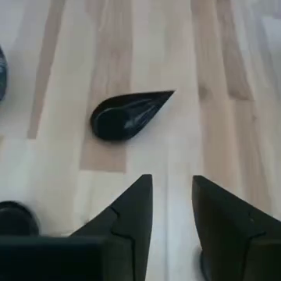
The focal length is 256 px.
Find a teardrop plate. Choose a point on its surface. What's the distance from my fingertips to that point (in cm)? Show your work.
Where the fingertips would meet: at (174, 185), depth ≈ 10.9 cm
Teardrop plate: at (126, 115), depth ≈ 26.9 cm
Forward = object depth - fingertip depth = 26.9 - 10.9 = 16.0 cm
Right of the fingertips ≈ -3.5 cm
Down from the fingertips ≈ -4.6 cm
Distance = √(forward² + right² + down²) = √(16.0² + (-3.5)² + (-4.6)²) = 17.0 cm
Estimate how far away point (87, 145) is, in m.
0.258
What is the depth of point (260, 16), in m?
0.431
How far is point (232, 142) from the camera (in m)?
0.307
